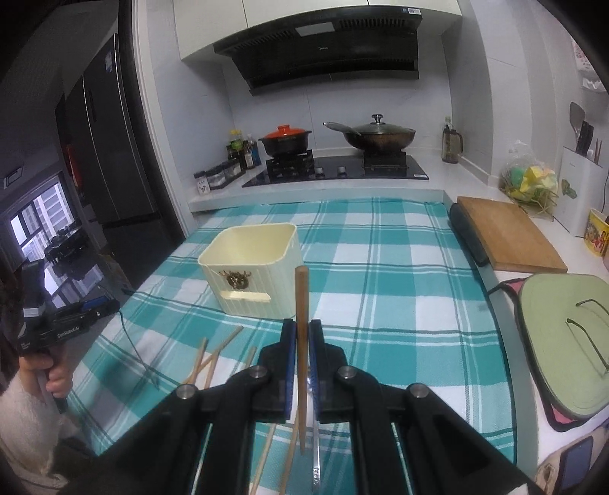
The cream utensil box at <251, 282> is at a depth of 0.36 m.
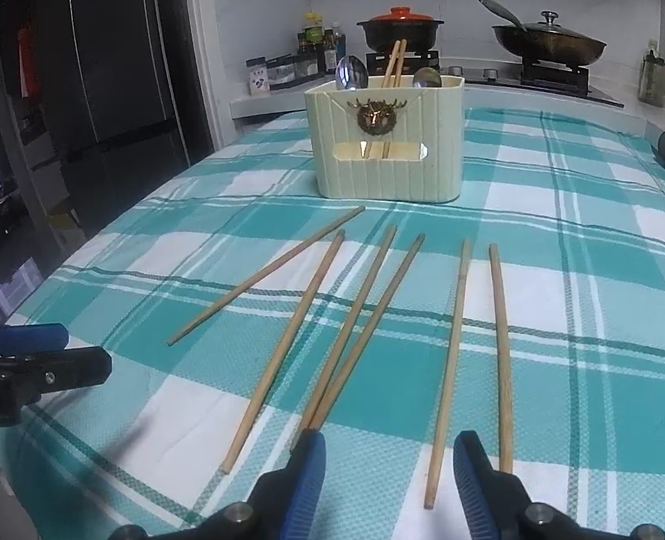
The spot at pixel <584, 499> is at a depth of 0.13 m.
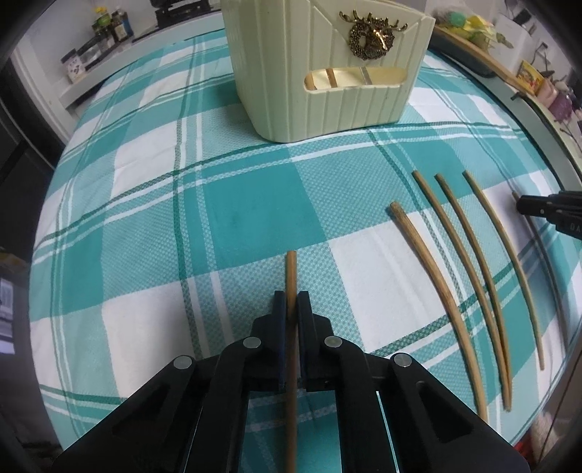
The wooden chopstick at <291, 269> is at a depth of 0.13 m.
